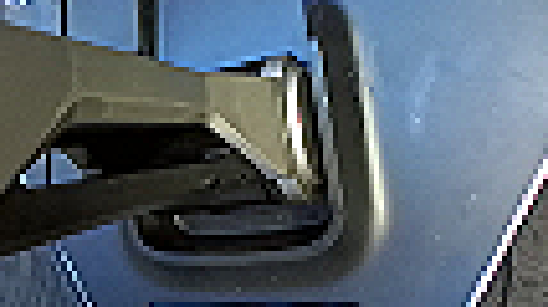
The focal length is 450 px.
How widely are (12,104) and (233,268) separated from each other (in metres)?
0.336

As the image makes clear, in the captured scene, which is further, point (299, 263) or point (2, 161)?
point (299, 263)

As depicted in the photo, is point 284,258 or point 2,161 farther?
point 284,258

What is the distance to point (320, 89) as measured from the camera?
1.301ft

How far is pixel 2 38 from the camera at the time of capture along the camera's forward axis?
0.428 feet

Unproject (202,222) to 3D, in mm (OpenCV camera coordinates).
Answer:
(-77, 74, 470)

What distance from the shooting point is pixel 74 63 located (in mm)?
160

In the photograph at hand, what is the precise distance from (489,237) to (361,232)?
97 millimetres

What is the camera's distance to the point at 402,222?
399 mm

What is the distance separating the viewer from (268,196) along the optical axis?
0.378 meters

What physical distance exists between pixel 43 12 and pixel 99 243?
0.989 ft

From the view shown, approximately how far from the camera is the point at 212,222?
0.468m

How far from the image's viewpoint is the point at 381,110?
40.9 centimetres

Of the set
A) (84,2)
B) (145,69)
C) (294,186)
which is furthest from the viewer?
(84,2)

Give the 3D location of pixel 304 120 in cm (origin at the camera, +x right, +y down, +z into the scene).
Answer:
(2.4, -2.7, 36.9)

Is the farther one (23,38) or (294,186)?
(294,186)

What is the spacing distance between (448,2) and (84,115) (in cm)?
33.8

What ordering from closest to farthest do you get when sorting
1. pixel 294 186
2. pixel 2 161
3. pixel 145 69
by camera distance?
1. pixel 2 161
2. pixel 145 69
3. pixel 294 186

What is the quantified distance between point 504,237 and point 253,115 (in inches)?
8.72

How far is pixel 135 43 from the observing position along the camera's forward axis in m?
0.490

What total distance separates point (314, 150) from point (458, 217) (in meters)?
0.127

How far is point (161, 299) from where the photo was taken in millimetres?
465

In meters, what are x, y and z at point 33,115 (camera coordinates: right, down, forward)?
(-0.079, -0.013, 0.137)
